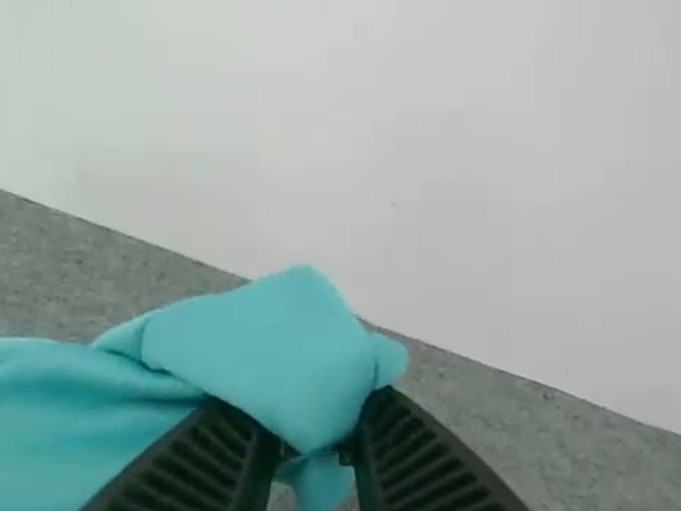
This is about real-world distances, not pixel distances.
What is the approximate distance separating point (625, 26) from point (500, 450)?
34.6 centimetres

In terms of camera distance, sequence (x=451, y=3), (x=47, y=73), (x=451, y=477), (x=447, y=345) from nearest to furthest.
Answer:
1. (x=451, y=477)
2. (x=451, y=3)
3. (x=47, y=73)
4. (x=447, y=345)

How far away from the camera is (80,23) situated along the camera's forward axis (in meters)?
0.453

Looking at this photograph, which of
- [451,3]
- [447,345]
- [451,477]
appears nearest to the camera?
[451,477]

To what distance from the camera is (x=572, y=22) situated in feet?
1.340

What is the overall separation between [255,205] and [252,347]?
42.0cm

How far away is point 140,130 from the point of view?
505 millimetres

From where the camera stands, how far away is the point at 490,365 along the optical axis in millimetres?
610

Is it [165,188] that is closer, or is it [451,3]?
[451,3]

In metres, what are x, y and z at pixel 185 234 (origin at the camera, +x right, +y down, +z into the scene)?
(-0.133, -0.018, 0.562)

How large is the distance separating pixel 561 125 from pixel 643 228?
117 millimetres

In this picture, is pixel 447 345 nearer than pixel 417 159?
No

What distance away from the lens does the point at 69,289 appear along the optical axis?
1.665 ft

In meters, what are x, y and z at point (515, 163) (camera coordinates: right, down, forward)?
(0.131, -0.068, 0.480)

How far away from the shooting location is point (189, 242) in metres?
0.567

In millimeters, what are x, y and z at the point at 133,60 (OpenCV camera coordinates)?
(-145, -137, 466)

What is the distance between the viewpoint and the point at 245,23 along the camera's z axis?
43.6 centimetres

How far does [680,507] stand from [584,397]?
126 millimetres

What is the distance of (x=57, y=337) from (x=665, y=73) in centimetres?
45.6

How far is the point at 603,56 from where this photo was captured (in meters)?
0.420

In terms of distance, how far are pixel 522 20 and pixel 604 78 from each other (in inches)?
2.74

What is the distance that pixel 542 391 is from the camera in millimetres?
621
